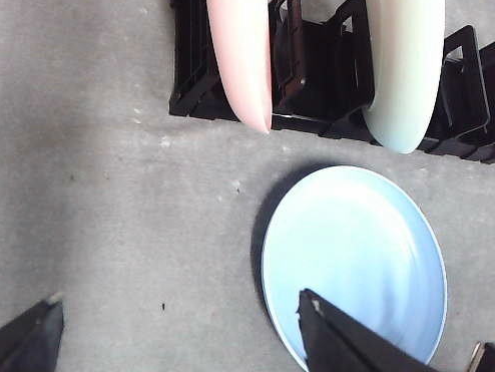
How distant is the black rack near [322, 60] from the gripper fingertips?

about 392mm

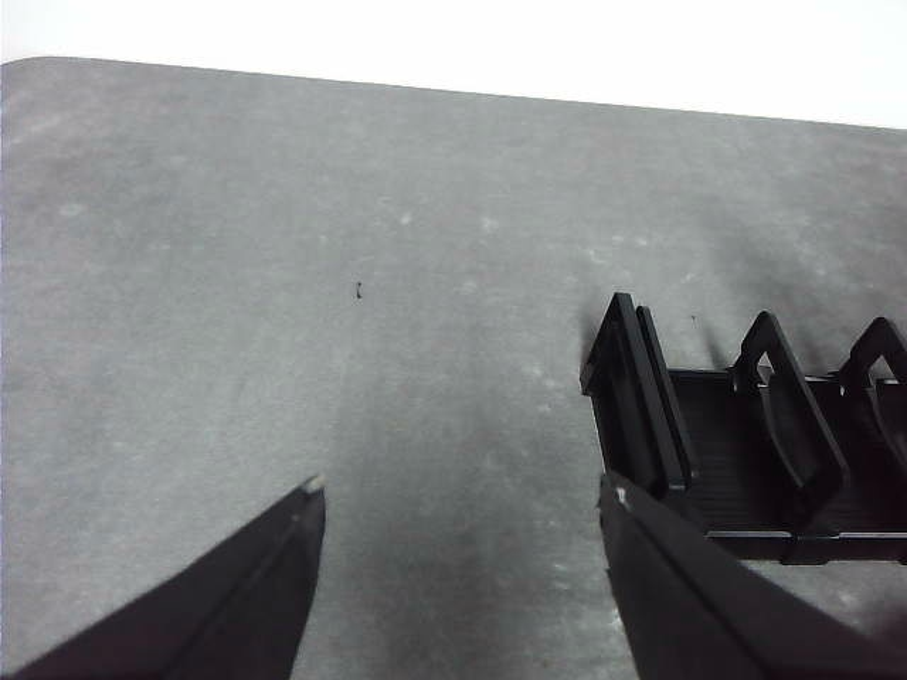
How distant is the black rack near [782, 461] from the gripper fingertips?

about 281mm

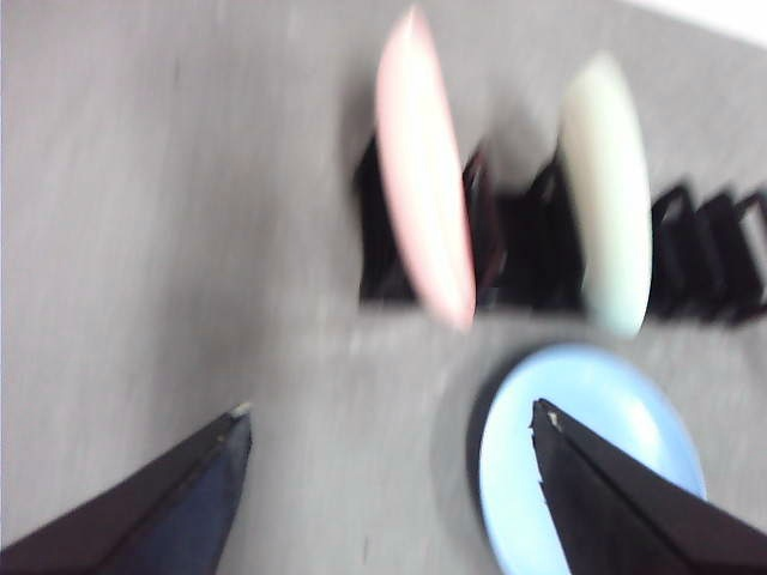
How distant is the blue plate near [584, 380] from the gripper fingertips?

about 372mm

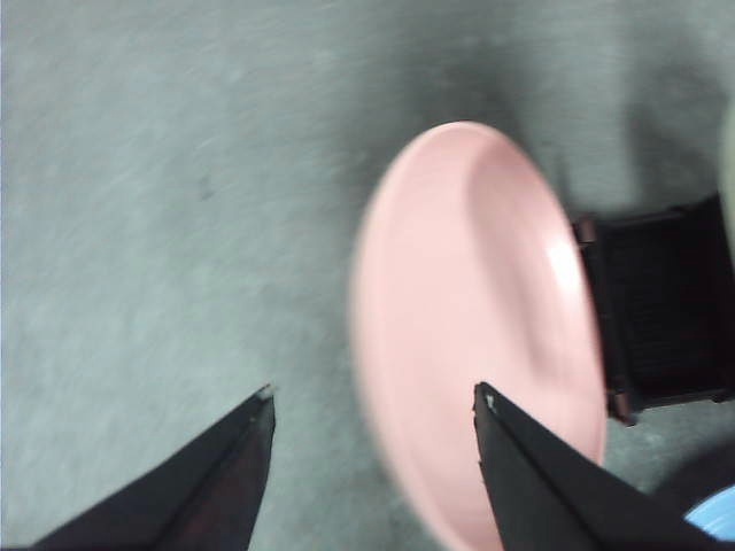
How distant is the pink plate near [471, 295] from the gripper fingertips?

about 159mm

